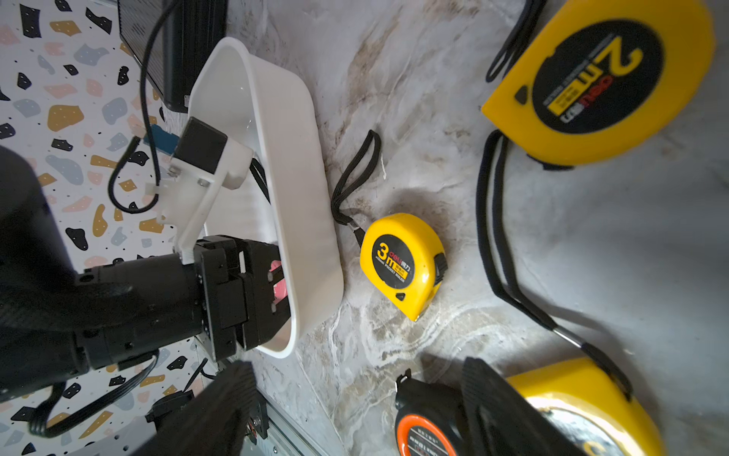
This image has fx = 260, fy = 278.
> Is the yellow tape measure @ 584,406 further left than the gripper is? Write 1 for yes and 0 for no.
0
